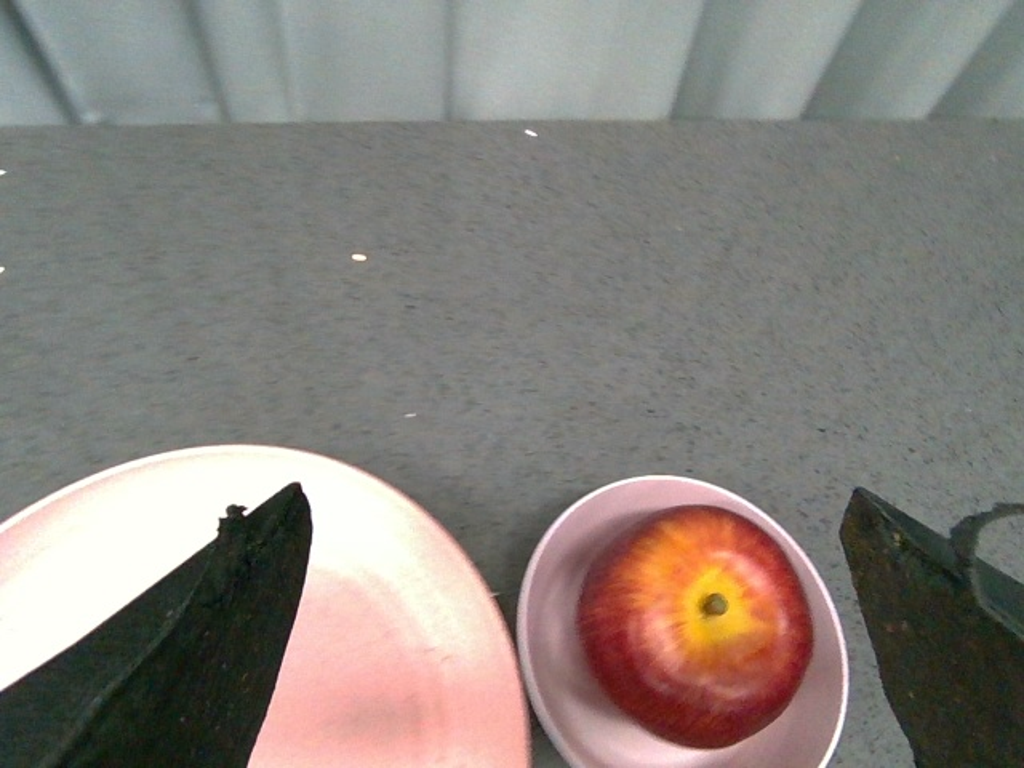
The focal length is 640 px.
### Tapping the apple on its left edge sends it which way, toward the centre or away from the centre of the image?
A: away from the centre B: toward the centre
A

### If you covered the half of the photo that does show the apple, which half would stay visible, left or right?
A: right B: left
B

